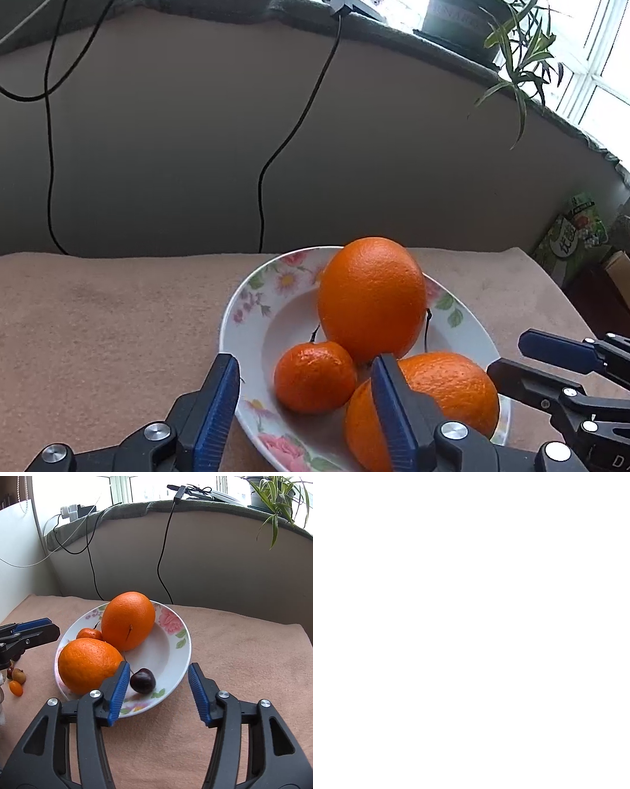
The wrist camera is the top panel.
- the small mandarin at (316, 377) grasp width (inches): 1.7
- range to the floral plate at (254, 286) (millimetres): 209
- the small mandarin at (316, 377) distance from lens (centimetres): 16.4
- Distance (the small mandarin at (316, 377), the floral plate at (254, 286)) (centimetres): 7.0
